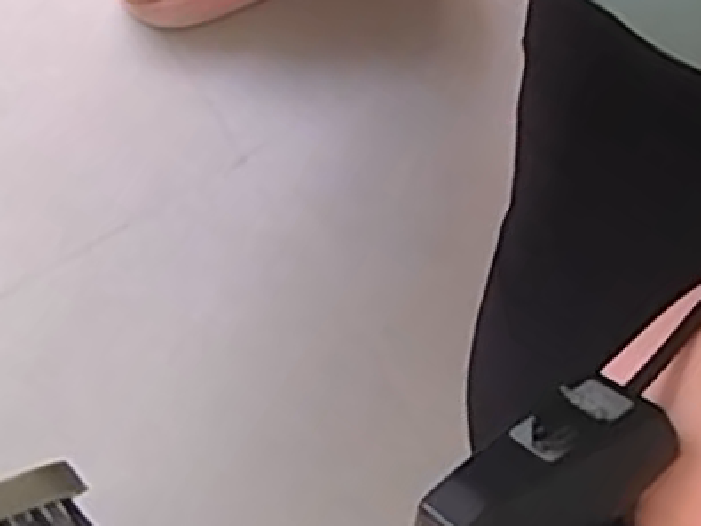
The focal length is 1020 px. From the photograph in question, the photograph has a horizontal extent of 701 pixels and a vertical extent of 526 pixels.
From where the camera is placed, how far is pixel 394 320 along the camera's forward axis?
2.267ft

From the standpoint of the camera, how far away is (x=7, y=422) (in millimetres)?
657

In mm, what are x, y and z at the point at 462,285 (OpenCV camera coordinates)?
(75, 14, 694)

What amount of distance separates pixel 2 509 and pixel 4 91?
440mm

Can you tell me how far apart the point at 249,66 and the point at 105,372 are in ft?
0.787

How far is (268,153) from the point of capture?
71.8 centimetres

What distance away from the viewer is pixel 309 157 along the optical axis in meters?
0.716

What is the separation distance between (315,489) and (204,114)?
0.891 feet

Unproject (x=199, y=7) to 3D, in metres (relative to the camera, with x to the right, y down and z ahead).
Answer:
(-0.110, -0.185, 0.724)

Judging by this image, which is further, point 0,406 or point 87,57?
point 87,57

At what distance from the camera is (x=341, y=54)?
72.8cm

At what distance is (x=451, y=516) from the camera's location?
255mm

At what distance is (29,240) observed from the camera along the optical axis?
2.278ft

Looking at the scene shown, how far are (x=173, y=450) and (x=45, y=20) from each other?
328 mm

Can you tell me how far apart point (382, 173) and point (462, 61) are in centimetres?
9.8

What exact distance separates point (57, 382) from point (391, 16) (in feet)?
1.135

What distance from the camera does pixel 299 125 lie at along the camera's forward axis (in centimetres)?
72.0

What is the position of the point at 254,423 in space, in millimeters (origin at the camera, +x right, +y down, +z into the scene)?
(-64, 106, 676)

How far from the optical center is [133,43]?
28.91 inches

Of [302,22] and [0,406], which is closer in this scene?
[0,406]
